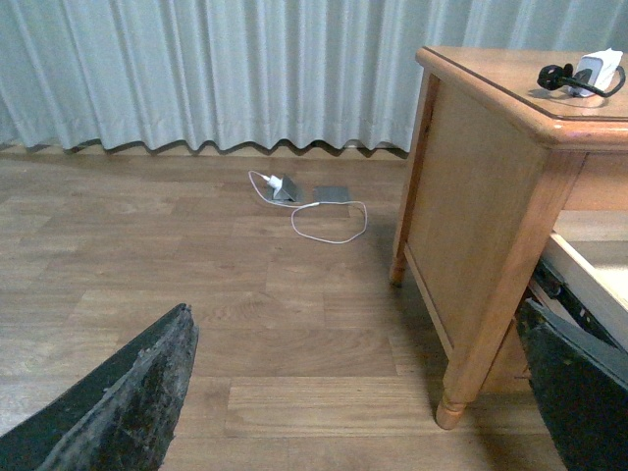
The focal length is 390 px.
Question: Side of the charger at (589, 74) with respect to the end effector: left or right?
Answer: Right.

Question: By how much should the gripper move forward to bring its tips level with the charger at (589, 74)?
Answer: 32.6 cm.

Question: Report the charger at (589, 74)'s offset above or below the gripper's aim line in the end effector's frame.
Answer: Up 2.2 cm.

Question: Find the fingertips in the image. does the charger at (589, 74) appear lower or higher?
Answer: Higher.

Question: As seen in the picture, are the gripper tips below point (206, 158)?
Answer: Yes.

